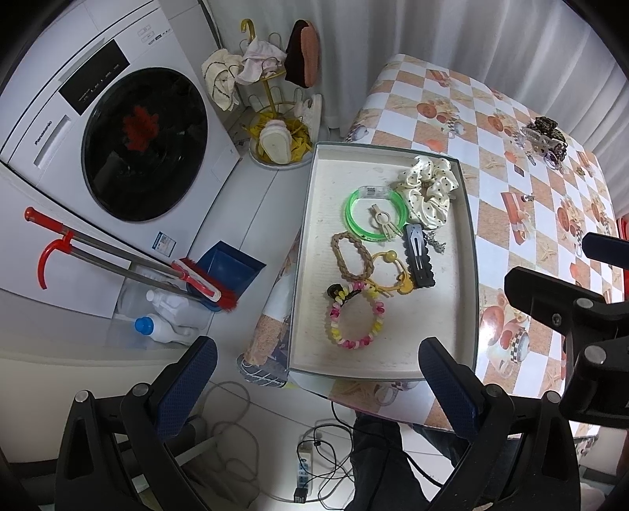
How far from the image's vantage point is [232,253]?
3.062ft

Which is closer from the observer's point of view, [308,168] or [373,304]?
[373,304]

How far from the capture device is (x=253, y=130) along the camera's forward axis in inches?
40.10

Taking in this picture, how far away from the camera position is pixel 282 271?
1.005ft

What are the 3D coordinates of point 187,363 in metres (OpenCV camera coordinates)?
(-0.049, 0.036, 0.078)

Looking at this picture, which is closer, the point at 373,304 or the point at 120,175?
the point at 373,304

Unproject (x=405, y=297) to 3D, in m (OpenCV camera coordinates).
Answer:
(0.104, 0.034, 0.273)

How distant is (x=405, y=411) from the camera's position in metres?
0.24

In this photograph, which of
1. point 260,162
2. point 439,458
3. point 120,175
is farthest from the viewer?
point 260,162

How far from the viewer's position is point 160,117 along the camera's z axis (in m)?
0.51

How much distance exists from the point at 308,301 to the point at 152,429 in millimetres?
242

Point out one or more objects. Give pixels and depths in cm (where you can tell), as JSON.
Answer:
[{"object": "white washing machine", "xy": [117, 137]}, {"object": "green bangle", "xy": [354, 214]}, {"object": "power strip", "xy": [304, 467], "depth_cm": 65.7}, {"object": "pink-yellow bead bracelet", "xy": [355, 318]}, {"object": "red-handled broom", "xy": [117, 256]}, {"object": "cream dotted scrunchie", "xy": [428, 188], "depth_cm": 28.0}]

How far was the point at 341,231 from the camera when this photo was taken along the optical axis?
0.30 m

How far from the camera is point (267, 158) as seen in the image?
1029 millimetres

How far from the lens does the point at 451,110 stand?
363mm

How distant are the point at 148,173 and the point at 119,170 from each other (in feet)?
0.37

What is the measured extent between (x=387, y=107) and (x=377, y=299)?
1.172 ft

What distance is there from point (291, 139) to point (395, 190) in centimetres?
73.9
